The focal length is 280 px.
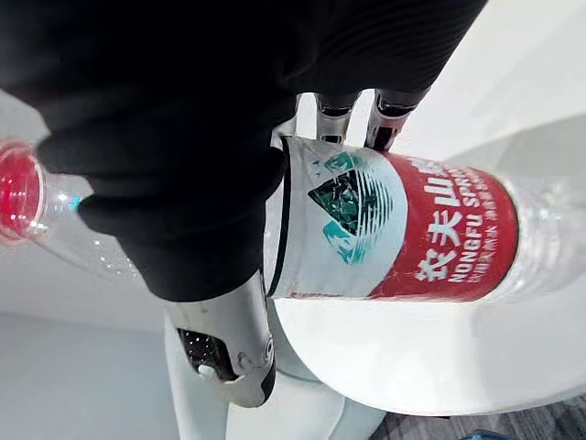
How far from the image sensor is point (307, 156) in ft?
0.285

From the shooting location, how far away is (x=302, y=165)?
0.084 m

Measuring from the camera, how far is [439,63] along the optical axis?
66 mm

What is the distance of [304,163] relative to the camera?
8.5cm

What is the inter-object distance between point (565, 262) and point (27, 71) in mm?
150

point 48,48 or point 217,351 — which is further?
point 217,351

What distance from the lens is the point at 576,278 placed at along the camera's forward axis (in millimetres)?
93

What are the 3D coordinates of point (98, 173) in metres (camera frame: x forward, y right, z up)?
(0.047, -0.033, 0.010)

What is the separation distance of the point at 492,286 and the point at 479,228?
0.079ft

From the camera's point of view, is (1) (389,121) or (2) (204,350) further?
(1) (389,121)

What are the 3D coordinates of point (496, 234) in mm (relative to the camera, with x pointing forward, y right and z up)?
(96, 73, -1)

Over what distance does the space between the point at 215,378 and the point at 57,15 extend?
0.077 metres

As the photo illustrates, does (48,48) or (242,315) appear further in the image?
(242,315)

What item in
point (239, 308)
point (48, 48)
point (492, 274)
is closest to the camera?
point (48, 48)

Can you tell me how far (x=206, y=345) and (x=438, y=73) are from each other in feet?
0.292

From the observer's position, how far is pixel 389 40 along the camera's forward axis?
0.057 metres

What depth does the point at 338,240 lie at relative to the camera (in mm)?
82

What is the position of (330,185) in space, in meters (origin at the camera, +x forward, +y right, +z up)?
(0.085, 0.014, 0.014)

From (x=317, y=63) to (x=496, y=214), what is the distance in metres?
0.080

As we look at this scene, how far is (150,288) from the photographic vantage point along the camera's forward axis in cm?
6.2

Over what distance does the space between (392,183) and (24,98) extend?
0.091 metres

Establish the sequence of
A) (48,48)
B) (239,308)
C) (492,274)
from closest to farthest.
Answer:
(48,48) → (239,308) → (492,274)

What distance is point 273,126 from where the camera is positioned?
0.054m
